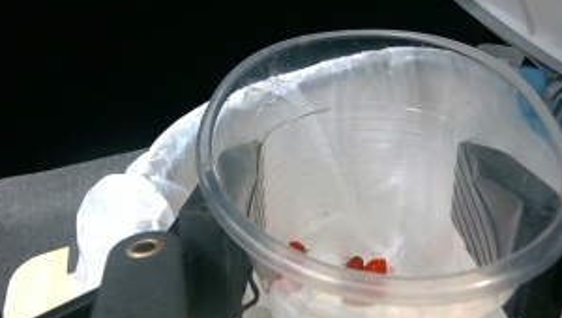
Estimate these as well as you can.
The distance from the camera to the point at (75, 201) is 1338 mm.
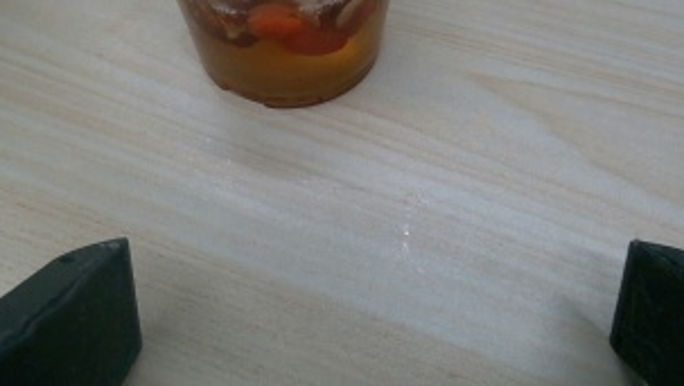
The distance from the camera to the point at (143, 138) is 120 mm.
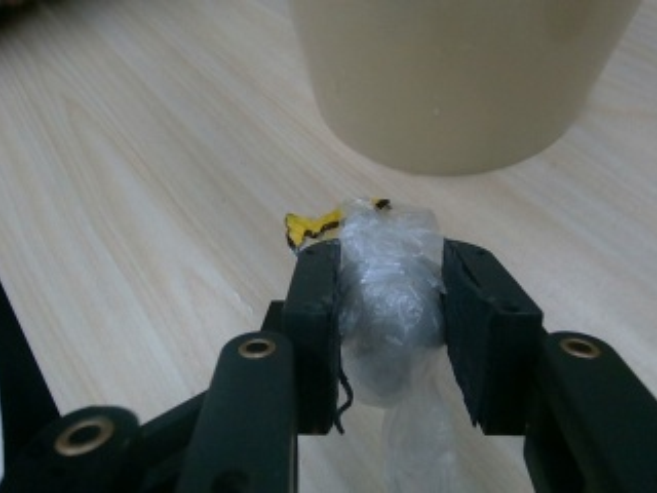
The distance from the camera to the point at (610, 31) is 150 mm.
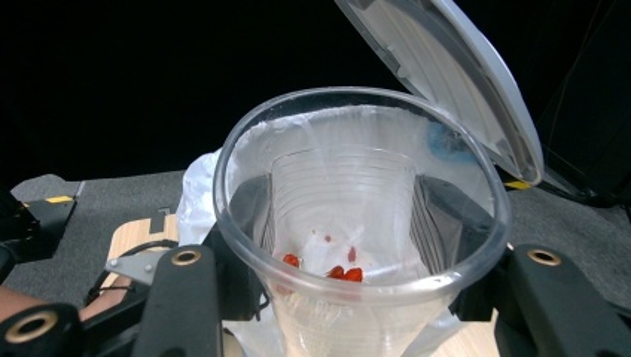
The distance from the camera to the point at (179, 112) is 1024 mm.
